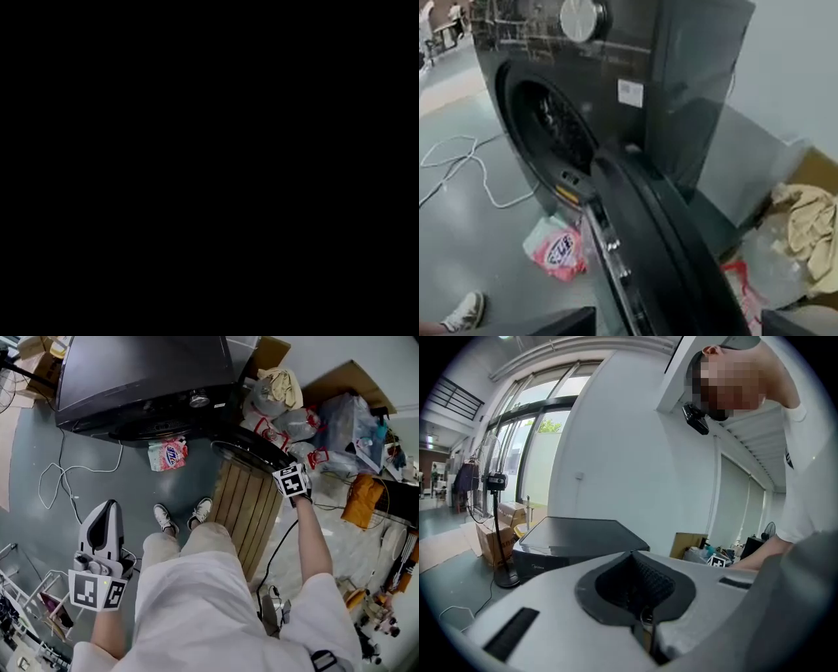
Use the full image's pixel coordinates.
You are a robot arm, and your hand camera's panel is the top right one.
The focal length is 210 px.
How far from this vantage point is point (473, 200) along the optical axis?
3.482ft

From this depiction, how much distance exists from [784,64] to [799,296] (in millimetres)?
834

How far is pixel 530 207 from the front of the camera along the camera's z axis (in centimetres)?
102.0

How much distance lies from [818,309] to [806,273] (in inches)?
9.42

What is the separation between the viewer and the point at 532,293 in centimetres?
73.2

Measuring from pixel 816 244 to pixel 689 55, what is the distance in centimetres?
52.8

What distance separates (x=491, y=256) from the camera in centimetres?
84.1

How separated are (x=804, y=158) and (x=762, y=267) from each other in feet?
1.579

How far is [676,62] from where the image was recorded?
0.997 ft

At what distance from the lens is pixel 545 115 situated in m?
0.759

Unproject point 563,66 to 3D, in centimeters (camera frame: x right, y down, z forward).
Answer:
(-11.1, -17.0, 35.5)

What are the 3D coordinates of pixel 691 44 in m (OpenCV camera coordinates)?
(0.093, -0.200, 0.315)

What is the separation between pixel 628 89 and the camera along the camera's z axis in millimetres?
302

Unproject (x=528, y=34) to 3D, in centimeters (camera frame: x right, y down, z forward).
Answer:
(-17.6, -22.9, 34.1)

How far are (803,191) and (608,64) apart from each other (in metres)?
0.524

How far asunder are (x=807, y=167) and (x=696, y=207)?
0.535 metres

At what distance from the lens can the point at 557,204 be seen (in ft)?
2.743

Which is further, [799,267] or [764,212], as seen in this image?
[764,212]

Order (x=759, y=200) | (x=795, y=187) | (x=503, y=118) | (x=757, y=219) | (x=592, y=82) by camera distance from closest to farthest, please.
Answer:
(x=592, y=82), (x=795, y=187), (x=503, y=118), (x=759, y=200), (x=757, y=219)

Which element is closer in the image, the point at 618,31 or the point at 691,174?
the point at 618,31

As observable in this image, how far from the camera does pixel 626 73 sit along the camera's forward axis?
0.943ft

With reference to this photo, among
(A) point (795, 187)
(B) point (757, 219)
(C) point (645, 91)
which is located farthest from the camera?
(B) point (757, 219)

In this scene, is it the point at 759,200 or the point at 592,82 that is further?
the point at 759,200
